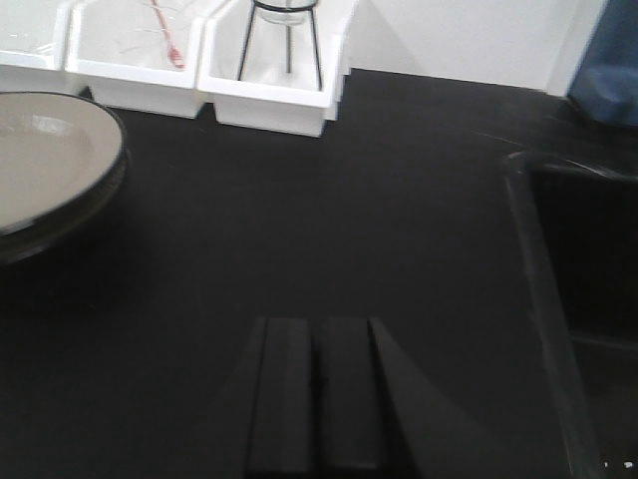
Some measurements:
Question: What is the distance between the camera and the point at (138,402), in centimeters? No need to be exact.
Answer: About 33 cm from the camera.

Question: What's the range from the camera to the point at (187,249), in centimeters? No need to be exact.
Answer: Close to 45 cm.

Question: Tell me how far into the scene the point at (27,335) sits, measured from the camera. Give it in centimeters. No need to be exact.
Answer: Roughly 37 cm from the viewpoint.

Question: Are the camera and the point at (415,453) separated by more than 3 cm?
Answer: yep

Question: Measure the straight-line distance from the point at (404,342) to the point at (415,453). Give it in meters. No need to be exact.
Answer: About 0.33 m.

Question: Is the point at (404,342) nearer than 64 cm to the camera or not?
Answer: yep

